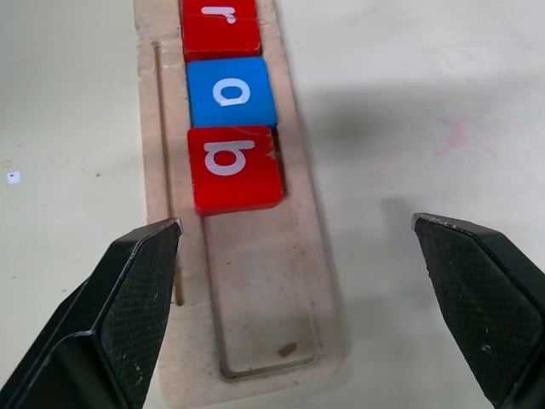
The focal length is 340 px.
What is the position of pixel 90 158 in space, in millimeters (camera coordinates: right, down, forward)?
(-76, -20, 144)

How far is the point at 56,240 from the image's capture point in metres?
0.133

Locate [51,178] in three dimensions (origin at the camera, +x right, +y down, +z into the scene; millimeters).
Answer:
(-91, -11, 141)

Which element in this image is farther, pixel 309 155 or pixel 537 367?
pixel 309 155

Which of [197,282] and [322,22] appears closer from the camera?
[197,282]

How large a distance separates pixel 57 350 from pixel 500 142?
0.187 meters

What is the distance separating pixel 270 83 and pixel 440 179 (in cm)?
8.9

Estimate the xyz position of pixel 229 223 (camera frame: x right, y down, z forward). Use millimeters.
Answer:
(-15, 8, 133)

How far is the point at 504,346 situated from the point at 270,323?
0.256 feet

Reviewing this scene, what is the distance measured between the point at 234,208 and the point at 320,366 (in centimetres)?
6.7

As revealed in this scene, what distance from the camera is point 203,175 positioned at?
0.406 ft

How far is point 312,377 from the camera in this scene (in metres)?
0.123

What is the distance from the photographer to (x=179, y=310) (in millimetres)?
125

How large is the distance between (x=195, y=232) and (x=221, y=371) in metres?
0.052

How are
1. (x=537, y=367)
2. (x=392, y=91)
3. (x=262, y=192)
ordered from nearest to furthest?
(x=537, y=367)
(x=262, y=192)
(x=392, y=91)

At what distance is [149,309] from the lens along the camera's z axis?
7.5 cm

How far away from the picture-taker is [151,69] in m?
0.151

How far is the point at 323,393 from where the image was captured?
12.2 centimetres

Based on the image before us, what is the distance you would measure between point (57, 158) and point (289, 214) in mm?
102

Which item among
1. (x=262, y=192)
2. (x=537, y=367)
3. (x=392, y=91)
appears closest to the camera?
(x=537, y=367)

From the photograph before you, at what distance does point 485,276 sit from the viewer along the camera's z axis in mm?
70

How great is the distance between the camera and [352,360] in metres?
0.126
